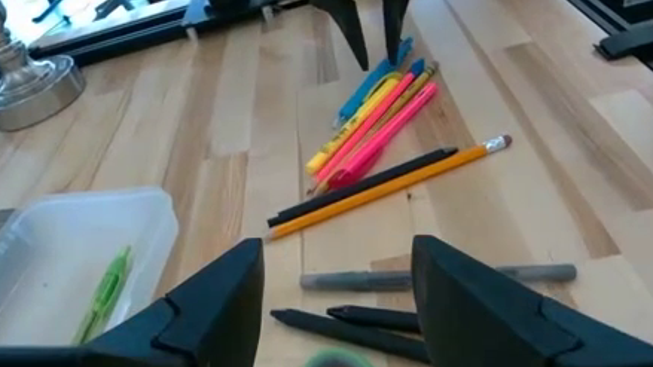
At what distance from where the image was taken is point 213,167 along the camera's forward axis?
416 millimetres

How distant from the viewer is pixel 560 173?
0.325m

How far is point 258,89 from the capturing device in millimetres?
500

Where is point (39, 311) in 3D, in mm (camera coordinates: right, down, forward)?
(-204, 91, 328)

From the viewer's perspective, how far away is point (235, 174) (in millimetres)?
401

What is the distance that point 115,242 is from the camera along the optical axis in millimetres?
367

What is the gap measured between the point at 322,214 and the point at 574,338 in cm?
27.5

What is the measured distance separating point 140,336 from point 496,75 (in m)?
0.417

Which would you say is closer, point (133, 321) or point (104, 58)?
point (133, 321)

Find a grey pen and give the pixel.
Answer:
(374, 281)

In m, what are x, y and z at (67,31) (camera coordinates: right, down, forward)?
(-0.408, -0.239, 0.727)

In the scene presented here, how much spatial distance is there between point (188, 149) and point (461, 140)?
244mm

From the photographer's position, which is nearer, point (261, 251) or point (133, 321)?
point (133, 321)

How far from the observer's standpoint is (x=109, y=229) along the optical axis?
38.0cm

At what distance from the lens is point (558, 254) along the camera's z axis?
0.919ft

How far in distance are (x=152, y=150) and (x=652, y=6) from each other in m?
0.696

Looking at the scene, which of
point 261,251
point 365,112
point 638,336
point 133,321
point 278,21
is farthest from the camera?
point 278,21

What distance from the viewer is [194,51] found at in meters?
0.618
